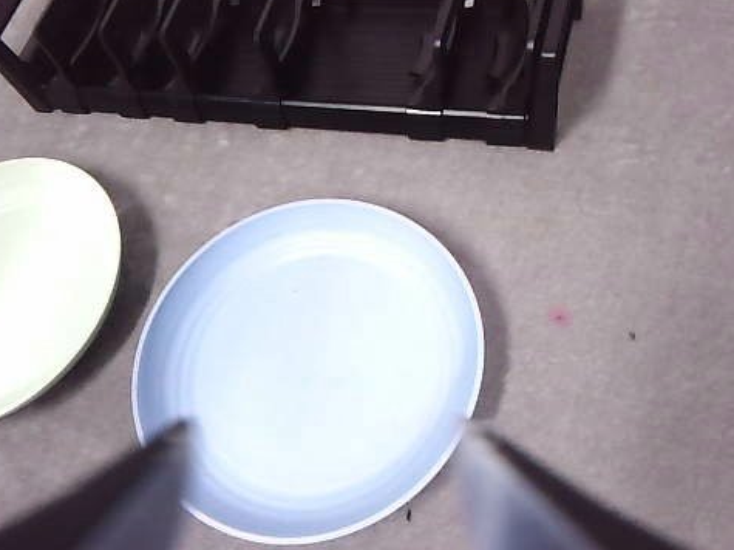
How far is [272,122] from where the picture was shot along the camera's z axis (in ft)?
1.599

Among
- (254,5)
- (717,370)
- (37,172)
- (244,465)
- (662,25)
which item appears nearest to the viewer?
(717,370)

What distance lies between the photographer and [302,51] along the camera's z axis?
1.666ft

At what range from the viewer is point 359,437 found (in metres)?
0.376

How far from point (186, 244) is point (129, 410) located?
0.378 ft

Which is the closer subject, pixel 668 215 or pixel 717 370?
pixel 717 370

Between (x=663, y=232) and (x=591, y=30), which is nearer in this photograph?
(x=663, y=232)

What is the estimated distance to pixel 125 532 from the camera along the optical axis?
92 mm

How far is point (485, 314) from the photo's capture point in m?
0.395

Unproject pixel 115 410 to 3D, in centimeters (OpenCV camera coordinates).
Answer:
(-15.3, 8.2, 41.6)

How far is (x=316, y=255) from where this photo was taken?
0.435 meters

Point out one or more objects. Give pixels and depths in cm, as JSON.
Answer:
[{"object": "blue plate", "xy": [312, 366], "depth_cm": 40.1}]

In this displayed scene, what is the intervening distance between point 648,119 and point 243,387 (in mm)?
289

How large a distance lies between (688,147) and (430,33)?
18.3 centimetres

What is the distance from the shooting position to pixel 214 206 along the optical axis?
1.551 ft

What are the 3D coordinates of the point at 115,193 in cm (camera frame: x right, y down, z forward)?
(-18.1, -5.8, 49.7)

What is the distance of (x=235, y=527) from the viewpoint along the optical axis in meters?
0.351

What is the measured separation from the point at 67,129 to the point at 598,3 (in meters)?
0.395
